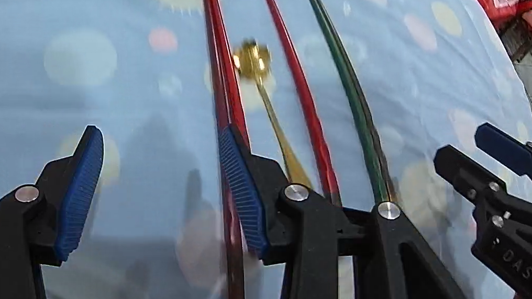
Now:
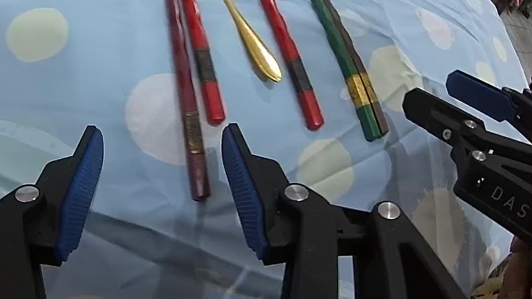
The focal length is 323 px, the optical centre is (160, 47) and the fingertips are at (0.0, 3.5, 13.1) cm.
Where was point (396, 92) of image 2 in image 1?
[419, 208]
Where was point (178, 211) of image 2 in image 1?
out of view
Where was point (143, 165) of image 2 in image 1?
[188, 292]
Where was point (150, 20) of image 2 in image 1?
[201, 151]
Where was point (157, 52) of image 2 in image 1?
[207, 186]
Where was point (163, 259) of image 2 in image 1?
out of view
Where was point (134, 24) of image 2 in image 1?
[186, 156]
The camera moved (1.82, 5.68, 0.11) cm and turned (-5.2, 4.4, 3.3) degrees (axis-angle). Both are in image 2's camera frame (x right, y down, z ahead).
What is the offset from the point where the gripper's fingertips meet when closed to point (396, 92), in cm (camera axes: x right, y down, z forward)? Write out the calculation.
Same point in image 1: (419, 208)
Lens distortion: too large to triangulate
Estimated depth ≈ 16.6 cm
Right of the camera ≈ 15.2 cm
Down from the camera ≈ 2.9 cm
From the fingertips = (right, down, depth) - fingertips = (15.2, 2.9, 16.6) - (0.0, 3.5, 13.1) = (15.2, -0.6, 3.5) cm
Between the fingers? no
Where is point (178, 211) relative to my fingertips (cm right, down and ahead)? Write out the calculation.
Same point in image 1: out of view, so can't triangulate
Estimated depth ≈ 12.5 cm
Right of the camera ≈ 0.8 cm
Down from the camera ≈ 7.0 cm
From the fingertips = (right, down, depth) - fingertips = (0.8, 7.0, 12.5) - (0.0, 3.5, 13.1) = (0.8, 3.5, -0.6) cm
Between the fingers? no
